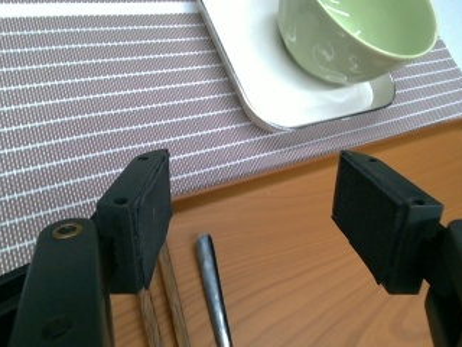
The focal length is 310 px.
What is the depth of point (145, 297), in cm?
15.7
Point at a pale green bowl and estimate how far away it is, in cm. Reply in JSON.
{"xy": [352, 39], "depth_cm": 19.0}
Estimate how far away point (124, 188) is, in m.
0.079
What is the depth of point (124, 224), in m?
0.073
